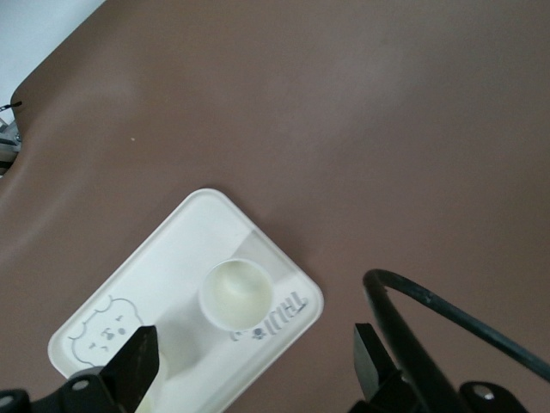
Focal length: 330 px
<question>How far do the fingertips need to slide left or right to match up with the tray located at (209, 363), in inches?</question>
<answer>3.0 inches left.</answer>
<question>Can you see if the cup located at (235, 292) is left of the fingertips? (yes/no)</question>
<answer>Yes.</answer>
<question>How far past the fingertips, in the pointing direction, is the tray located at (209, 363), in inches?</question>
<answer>About 9.9 inches.</answer>
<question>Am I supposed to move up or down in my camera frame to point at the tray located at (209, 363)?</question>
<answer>Down.</answer>
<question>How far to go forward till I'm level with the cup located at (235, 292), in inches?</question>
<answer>About 9.7 inches.</answer>
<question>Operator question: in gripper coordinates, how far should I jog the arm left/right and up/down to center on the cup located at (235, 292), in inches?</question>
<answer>1.5 inches left, then 2.9 inches down.</answer>
